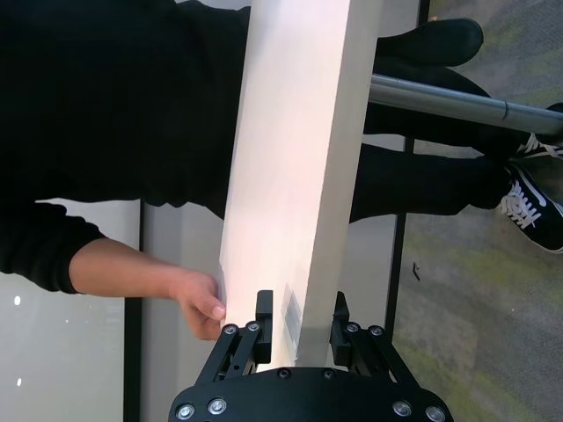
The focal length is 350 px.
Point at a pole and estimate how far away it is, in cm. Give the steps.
Location: (388, 91)
Edges: (464, 119), (469, 94)
Span in pixels = √((469 - 464)² + (119 - 94)²) = 25 px
True span ≈ 2.7 cm
Distance = focal length × true span / span in pixels = 350 × 2.7 / 25 = 37.8 cm
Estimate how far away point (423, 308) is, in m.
1.30
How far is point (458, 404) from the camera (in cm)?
111.9
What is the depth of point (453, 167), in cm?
74.4
